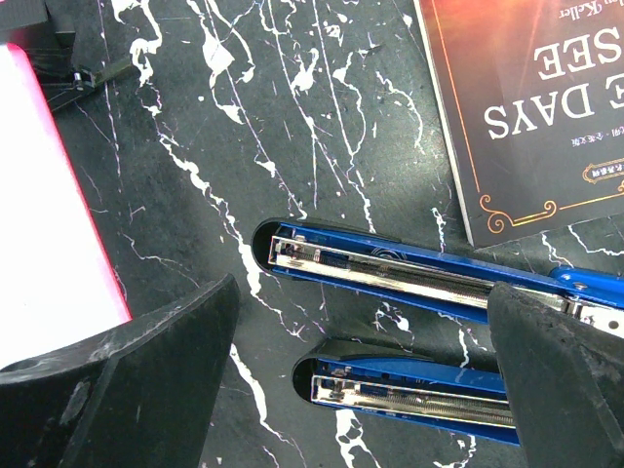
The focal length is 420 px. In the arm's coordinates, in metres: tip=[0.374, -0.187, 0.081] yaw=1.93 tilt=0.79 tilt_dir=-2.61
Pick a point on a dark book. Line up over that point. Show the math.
Dark book: pixel (613, 97)
Going straight down, the gripper lands at: (376, 269)
Error right in the image ≈ 0.098 m
Error up in the image ≈ 0.072 m
Image right, in the arm's axes = (cos(yaw), sin(yaw)) = (cos(1.93), sin(1.93)) = (-0.352, 0.936)
Image up, in the arm's axes = (-sin(yaw), cos(yaw)) = (-0.936, -0.352)
Move = error right × image right + error up × image up = 0.098 × (-0.352, 0.936) + 0.072 × (-0.936, -0.352) = (-0.102, 0.066) m
New position = tip + move = (0.374, -0.187) + (-0.102, 0.066) = (0.272, -0.121) m
Distance to move = √((-0.102)² + 0.066²) = 0.121 m
Lined up before moving (within 0.02 m)? 0.121 ≥ 0.02, so no
